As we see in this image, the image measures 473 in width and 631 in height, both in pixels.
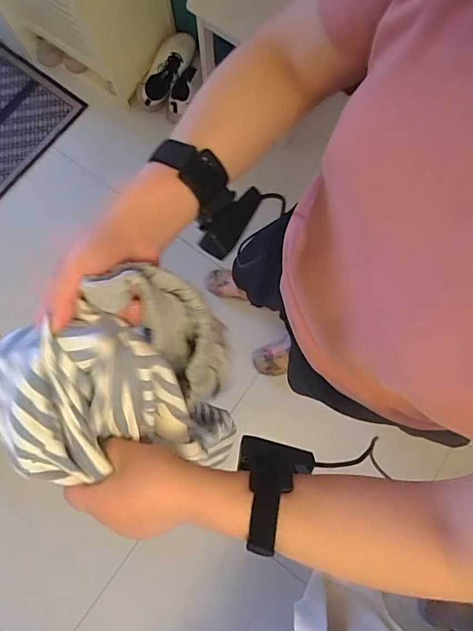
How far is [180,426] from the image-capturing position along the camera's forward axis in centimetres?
41.2

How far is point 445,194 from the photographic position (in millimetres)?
215

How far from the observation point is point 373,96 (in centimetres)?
24.9

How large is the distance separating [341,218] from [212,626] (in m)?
1.48

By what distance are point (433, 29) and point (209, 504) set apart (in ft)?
1.11

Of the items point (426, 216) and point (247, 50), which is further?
point (247, 50)

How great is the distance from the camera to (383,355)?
28.2 centimetres

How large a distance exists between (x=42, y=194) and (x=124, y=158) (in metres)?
0.33

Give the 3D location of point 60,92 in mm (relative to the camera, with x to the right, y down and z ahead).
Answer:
(-667, -845, 1595)

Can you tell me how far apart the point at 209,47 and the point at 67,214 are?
31.60 inches

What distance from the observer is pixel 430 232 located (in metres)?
0.23

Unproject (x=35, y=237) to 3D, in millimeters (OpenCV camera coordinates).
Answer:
(-759, -297, 1629)

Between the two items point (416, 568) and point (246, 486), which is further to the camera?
point (246, 486)

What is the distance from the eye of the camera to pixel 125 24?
4.580 feet

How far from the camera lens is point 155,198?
0.34 meters

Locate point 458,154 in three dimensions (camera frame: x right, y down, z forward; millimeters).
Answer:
(108, -79, 204)

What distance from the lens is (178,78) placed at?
1467mm

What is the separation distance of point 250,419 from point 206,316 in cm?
133.8

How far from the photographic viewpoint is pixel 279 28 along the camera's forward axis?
332 mm

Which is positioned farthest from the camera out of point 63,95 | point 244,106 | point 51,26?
point 63,95

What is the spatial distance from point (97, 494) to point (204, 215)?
251 millimetres

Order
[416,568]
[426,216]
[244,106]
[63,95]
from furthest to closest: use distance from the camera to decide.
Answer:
[63,95]
[244,106]
[416,568]
[426,216]

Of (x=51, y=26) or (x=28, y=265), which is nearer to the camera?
(x=51, y=26)
